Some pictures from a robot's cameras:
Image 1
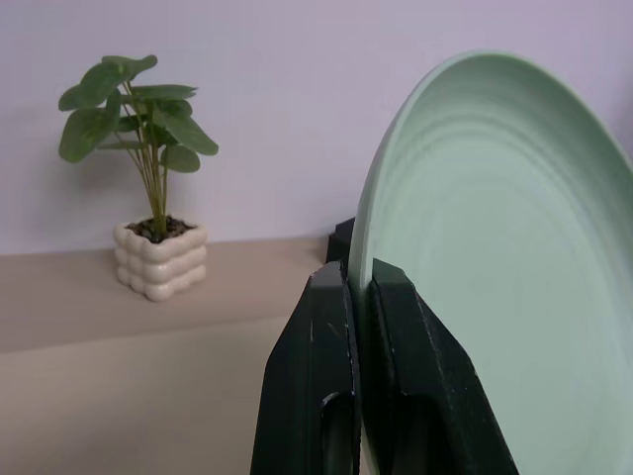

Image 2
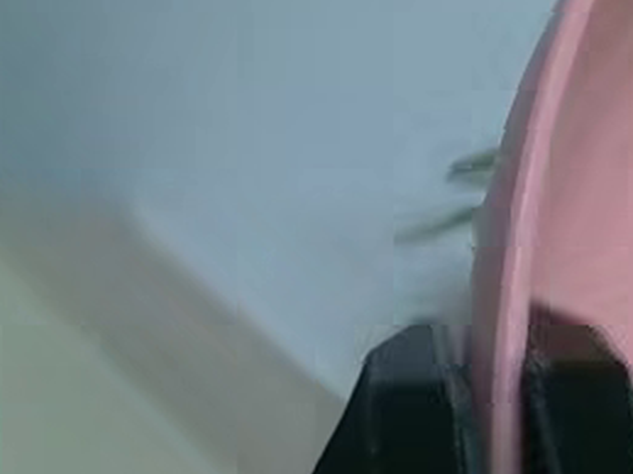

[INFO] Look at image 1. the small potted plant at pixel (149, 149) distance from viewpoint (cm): 46.5
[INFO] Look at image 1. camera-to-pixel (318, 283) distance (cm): 8.0
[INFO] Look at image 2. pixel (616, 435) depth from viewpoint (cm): 6.8
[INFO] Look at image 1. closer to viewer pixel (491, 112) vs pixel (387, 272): pixel (387, 272)
